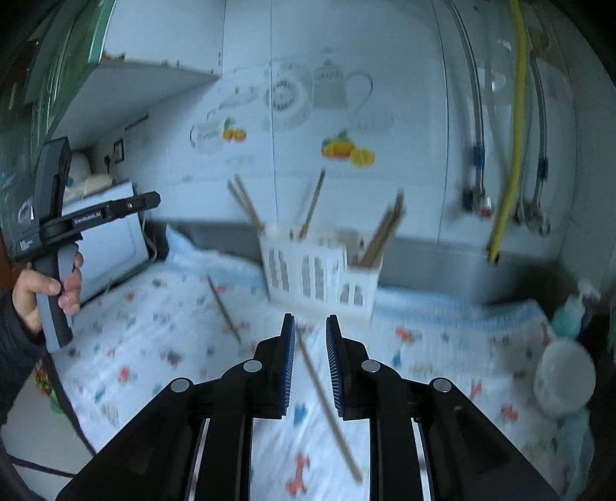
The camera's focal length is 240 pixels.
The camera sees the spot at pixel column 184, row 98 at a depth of 0.429 m.
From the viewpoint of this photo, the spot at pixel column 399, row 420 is 0.053 m away.
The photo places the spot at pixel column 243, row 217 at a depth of 0.528 m.
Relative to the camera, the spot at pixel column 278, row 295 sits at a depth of 0.416 m.
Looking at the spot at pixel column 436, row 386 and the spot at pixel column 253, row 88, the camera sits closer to the spot at pixel column 436, row 386.
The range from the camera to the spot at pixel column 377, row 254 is 0.292 m.
